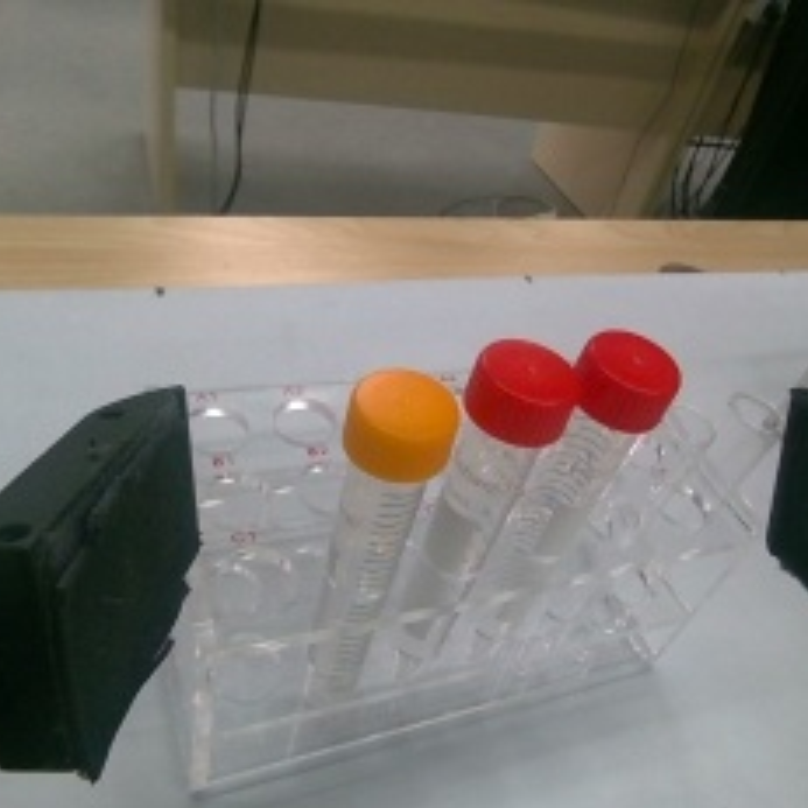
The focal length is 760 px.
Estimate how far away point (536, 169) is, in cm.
235.0
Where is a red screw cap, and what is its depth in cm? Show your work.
Location: (522, 393)
Edge pixels: (473, 369), (567, 416)
Size in the image = sqrt((567 - 473)^2 + (416 - 369)^2) = 105 px
Actual size ≈ 2.0 cm
Depth = focal length * actual size / size in the image = 760 * 2.0 / 105 = 14.5 cm
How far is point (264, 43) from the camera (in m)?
1.382
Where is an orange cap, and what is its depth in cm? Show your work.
Location: (404, 404)
Edge pixels: (344, 426), (456, 426)
Size in the image = 456 - 344 = 112 px
Actual size ≈ 2.0 cm
Depth = focal length * actual size / size in the image = 760 * 2.0 / 112 = 13.6 cm
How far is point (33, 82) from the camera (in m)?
2.089
